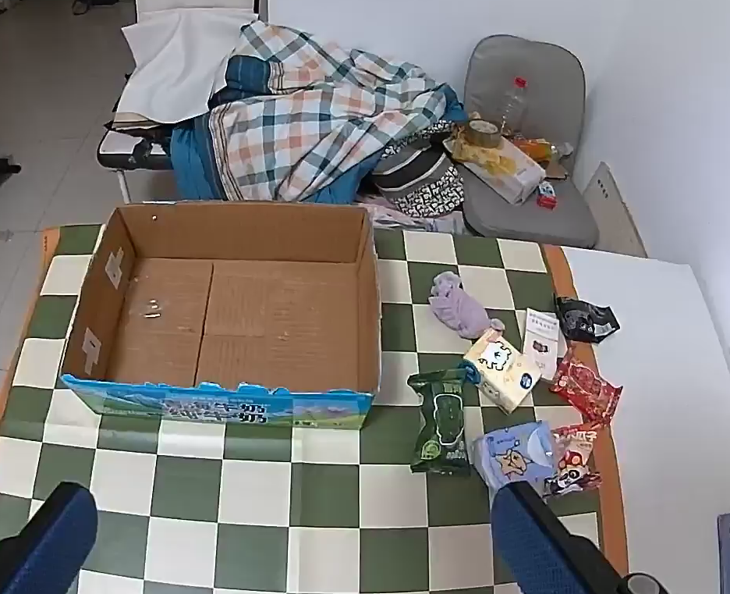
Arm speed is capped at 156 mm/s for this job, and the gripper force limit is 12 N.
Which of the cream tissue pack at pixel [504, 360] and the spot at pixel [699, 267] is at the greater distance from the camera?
the spot at pixel [699, 267]
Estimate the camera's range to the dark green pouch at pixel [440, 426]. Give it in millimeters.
521 millimeters
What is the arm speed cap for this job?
156 mm/s
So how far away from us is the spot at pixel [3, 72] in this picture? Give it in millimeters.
2209 millimeters
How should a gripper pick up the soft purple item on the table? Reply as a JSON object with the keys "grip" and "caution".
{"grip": "close gently around the middle of its body", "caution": "it looks soft, so avoid squeezing hard or catching the things beside it"}
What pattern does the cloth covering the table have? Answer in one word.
Checkered
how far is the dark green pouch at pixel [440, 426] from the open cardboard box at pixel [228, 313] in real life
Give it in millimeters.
303 millimeters
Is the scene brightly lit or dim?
Brightly and evenly lit
